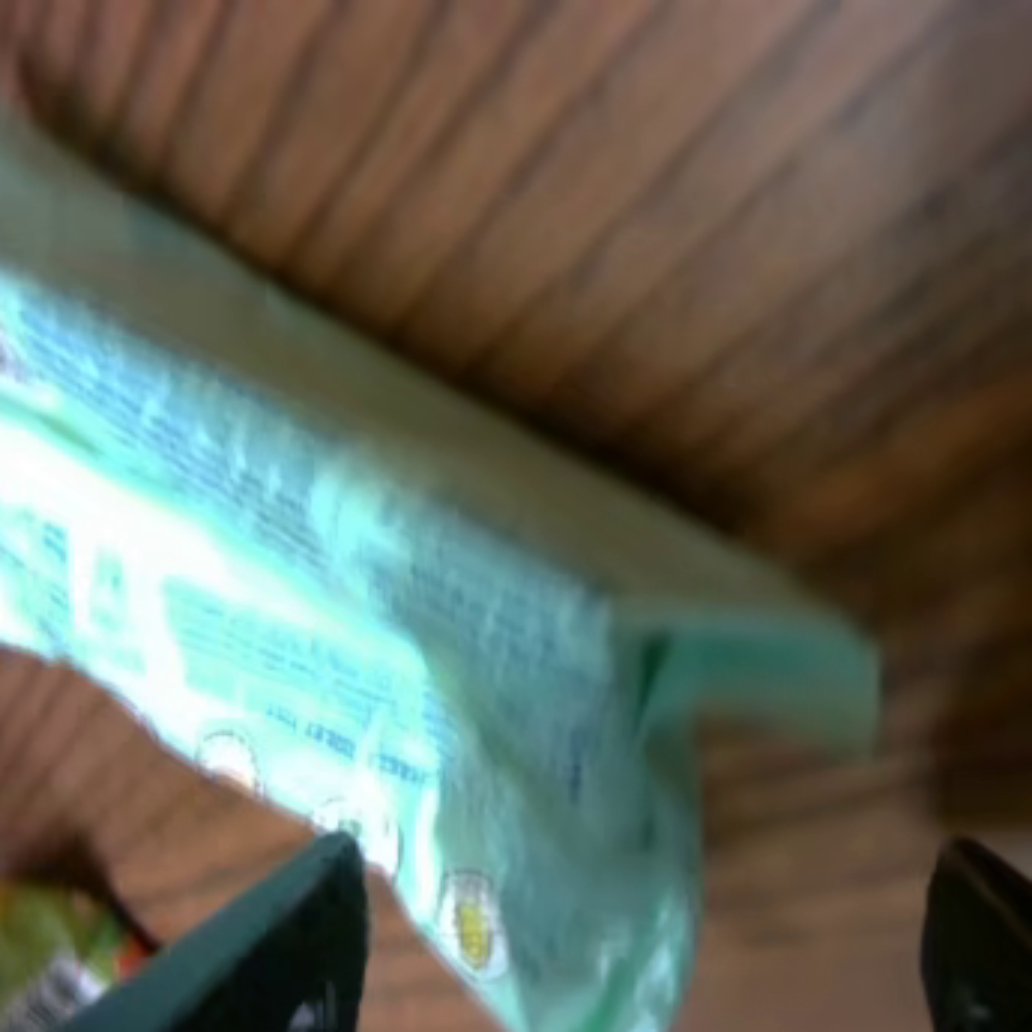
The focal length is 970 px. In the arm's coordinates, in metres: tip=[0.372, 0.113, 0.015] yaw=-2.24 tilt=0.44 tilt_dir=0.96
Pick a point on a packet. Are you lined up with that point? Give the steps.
Packet: at (414, 626)
Where the gripper would land: (638, 890)
Gap right in the picture: about -0.015 m
Gap up in the picture: about 0.032 m
Picture right, in the arm's axes = (cos(yaw), sin(yaw)) = (cos(-2.24), sin(-2.24)) = (-0.620, -0.784)
Picture up, in the arm's axes = (-sin(yaw), cos(yaw)) = (0.784, -0.620)
Move = gap right * picture right + gap up * picture up = -0.015 * (-0.620, -0.784) + 0.032 * (0.784, -0.620) = (0.034, -0.008) m
New position = tip + move = (0.372, 0.113) + (0.034, -0.008) = (0.406, 0.105) m
Length of the move = sqrt(0.034^2 + (-0.008)^2) = 0.035 m
Lined up (within 0.02 m)? 0.035 >= 0.02, so no
